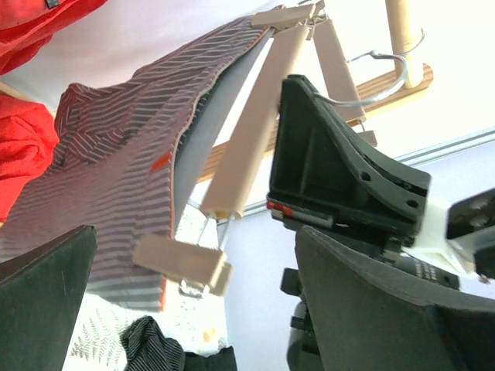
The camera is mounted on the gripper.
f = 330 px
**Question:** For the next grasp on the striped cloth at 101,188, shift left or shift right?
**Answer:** left

